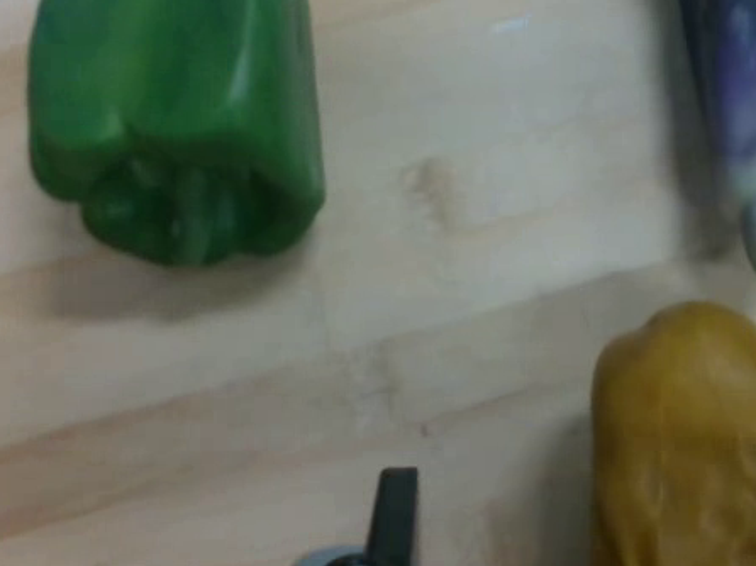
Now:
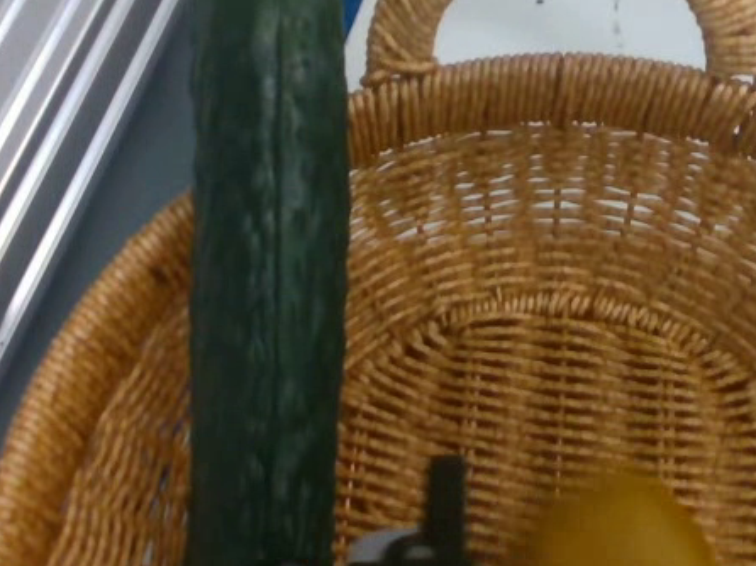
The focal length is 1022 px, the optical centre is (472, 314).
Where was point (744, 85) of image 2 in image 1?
out of view
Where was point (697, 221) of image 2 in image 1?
out of view
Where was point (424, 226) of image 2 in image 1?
out of view
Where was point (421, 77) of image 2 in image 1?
out of view
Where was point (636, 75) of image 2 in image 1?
out of view
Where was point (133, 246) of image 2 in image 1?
out of view
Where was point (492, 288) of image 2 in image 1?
out of view
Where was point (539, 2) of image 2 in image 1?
out of view
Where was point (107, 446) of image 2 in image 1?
out of view
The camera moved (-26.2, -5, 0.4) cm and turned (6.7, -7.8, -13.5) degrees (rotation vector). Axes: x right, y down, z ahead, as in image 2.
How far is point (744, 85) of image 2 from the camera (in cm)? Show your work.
Same point in image 1: out of view, so can't triangulate
Depth by eye: about 26.8 cm
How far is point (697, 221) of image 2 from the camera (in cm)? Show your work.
Same point in image 1: out of view, so can't triangulate
Depth by eye: about 30.6 cm
